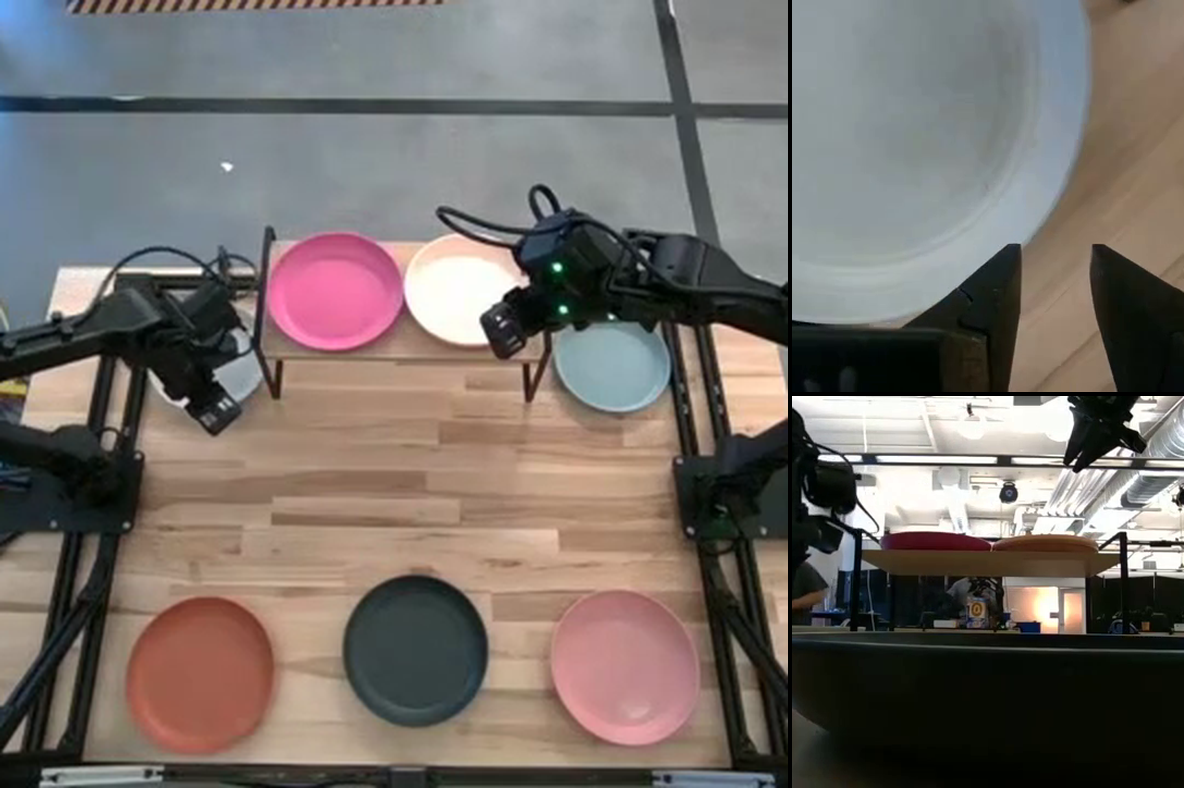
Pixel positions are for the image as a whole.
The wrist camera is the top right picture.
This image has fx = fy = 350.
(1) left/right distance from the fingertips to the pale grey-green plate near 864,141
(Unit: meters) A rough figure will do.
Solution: To line the gripper up with the pale grey-green plate near 864,141, it needs to move 0.08 meters to the left.
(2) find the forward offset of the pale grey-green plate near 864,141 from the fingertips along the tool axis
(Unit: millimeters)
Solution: Along the gripper's pointing direction, the pale grey-green plate near 864,141 lies ahead of the fingertips by 56 millimeters.
